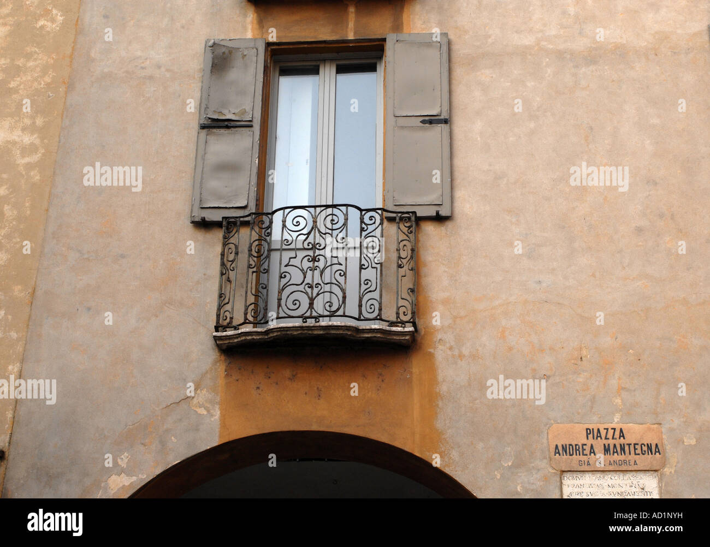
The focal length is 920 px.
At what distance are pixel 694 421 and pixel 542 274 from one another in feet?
5.13

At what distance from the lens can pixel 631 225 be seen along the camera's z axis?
7.35 metres

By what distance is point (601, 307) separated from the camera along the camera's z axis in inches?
280

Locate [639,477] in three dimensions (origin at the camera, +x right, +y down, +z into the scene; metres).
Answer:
(2.05, 1.47, 6.59)

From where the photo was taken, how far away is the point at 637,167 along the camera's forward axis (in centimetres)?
752

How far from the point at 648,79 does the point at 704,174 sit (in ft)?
3.22

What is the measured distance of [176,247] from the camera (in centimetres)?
757

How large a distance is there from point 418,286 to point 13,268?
3.36m

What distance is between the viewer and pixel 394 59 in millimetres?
8047

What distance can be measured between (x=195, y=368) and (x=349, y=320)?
1.30 m

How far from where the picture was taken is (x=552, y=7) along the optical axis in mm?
8148

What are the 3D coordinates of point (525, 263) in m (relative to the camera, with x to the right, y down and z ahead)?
(1.36, -0.08, 7.29)

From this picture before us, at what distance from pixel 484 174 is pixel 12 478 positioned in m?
4.42

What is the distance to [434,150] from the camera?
7.70 meters

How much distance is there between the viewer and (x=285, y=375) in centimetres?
709

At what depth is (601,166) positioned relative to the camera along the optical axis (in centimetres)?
755

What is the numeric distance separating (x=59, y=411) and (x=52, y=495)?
634 millimetres

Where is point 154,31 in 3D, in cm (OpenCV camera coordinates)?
(-184, -222, 839)
